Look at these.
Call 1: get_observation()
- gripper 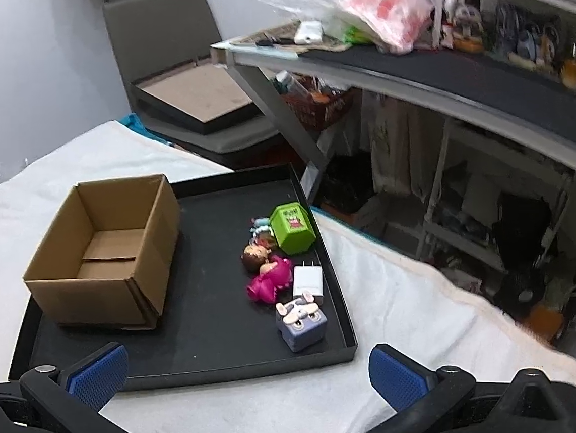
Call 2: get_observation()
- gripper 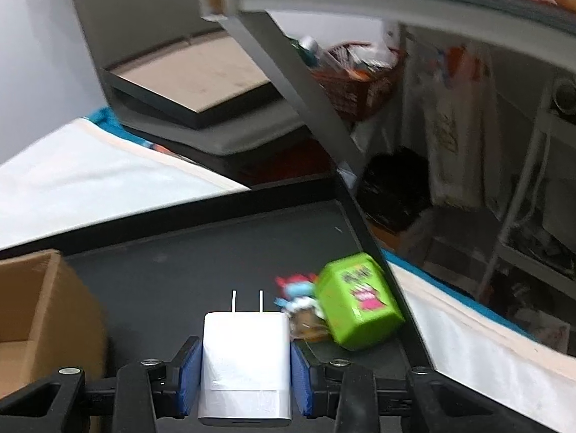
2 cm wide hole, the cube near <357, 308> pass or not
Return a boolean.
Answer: false
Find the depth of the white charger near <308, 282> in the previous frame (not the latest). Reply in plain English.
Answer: The white charger near <308, 282> in the previous frame (not the latest) appears at a camera distance of 45.5 cm.
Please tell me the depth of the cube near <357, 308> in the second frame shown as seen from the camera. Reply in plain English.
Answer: From where the picture was taken, the cube near <357, 308> in the second frame shown is about 23.9 cm away.
